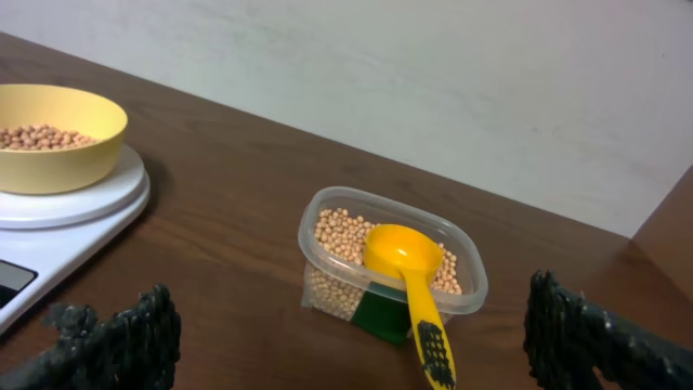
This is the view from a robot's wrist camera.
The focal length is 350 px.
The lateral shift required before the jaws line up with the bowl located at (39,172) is 0.21 metres to the left.
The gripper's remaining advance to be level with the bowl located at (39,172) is 0.15 metres.
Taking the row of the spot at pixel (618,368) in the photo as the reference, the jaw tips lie above it.
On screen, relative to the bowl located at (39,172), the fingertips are lower.
